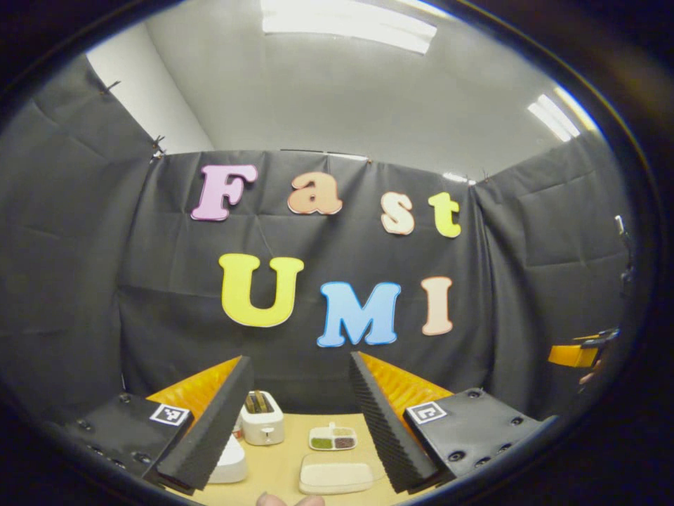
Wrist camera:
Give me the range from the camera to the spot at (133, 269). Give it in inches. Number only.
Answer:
26.0
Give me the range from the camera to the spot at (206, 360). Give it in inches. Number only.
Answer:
25.7
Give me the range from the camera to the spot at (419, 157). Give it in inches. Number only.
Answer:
98.6
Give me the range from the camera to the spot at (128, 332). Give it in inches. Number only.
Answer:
22.5
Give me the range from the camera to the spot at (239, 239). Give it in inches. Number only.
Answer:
31.7
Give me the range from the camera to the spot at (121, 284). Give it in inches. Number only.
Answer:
24.5
